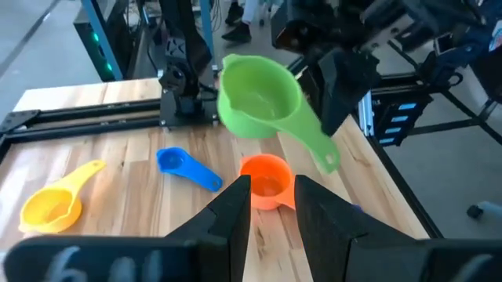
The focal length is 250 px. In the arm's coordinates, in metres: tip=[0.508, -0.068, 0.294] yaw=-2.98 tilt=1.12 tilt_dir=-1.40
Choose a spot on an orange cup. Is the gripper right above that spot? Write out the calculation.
Orange cup: pixel (266, 180)
Going straight down, the gripper lands: below the image
Offset right in the image ≈ 0.007 m
Offset up in the image ≈ 0.207 m
Image right, in the arm's axes = (cos(yaw), sin(yaw)) = (cos(-2.98), sin(-2.98)) = (-0.987, -0.161)
Image up, in the arm's axes = (-sin(yaw), cos(yaw)) = (0.161, -0.987)
Move = offset right × image right + offset up × image up = 0.007 × (-0.987, -0.161) + 0.207 × (0.161, -0.987) = (0.026, -0.205) m
New position = tip + move = (0.508, -0.068) + (0.026, -0.205) = (0.534, -0.273) m
Length of the move = √(0.026² + (-0.205)²) = 0.207 m
Lined up (within 0.02 m)? 0.207 ≥ 0.02, so no
